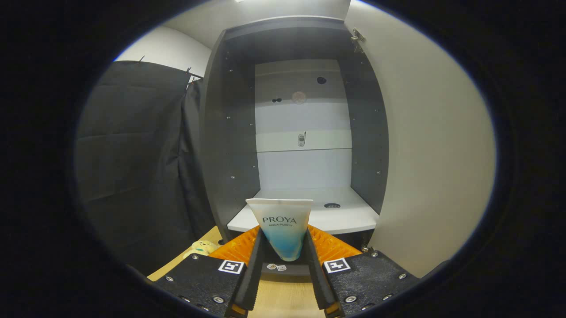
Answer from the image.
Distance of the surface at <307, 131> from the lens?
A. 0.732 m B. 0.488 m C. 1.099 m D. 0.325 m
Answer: B. 0.488 m
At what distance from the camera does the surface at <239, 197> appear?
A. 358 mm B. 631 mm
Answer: A. 358 mm
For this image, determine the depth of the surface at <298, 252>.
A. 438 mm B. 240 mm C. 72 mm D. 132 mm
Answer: D. 132 mm
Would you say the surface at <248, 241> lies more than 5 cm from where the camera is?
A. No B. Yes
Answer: B. Yes
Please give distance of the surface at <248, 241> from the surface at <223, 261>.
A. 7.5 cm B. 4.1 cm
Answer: B. 4.1 cm
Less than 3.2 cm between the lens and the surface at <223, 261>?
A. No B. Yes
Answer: A. No
